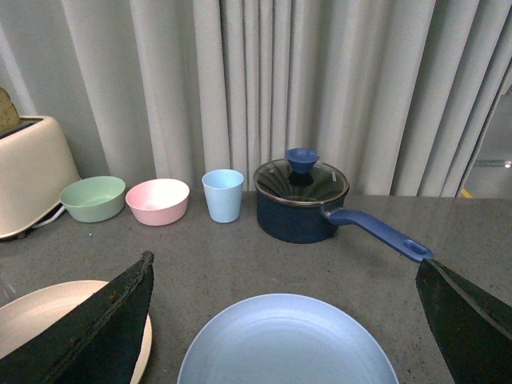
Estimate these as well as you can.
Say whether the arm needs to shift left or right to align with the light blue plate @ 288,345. My answer: right.
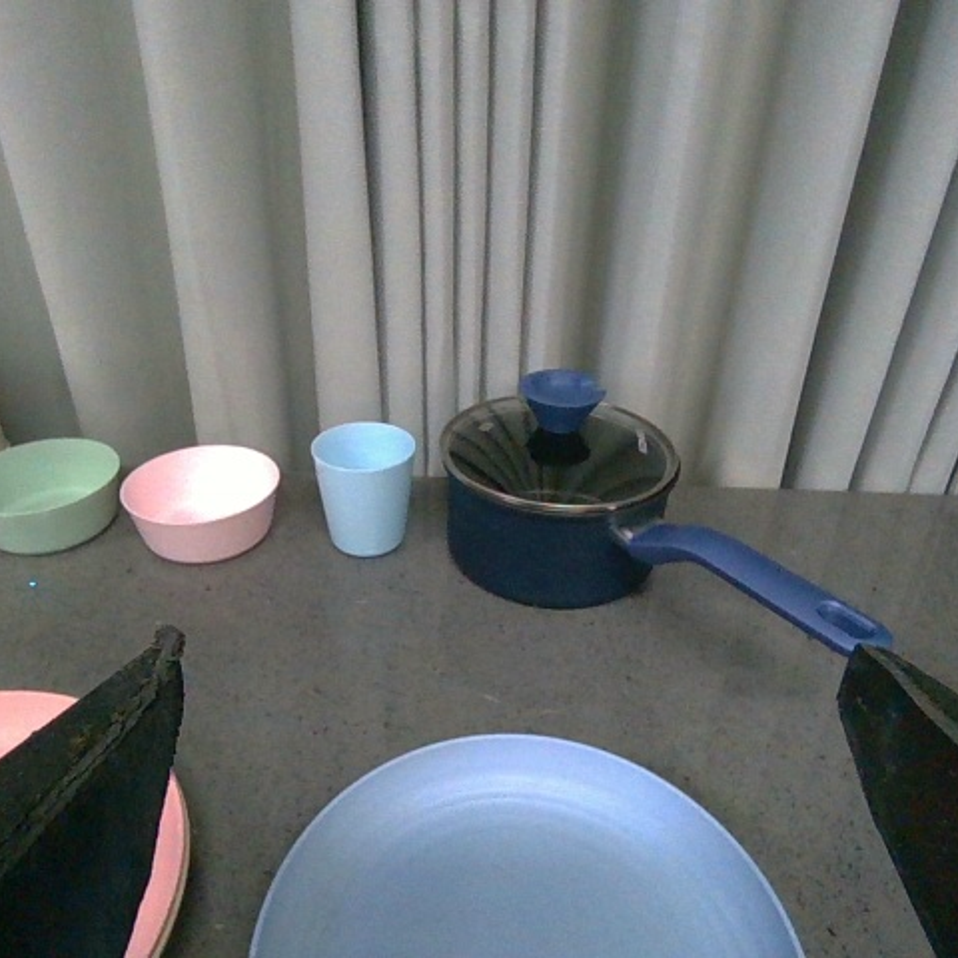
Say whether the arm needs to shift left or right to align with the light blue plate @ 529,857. My answer: right.
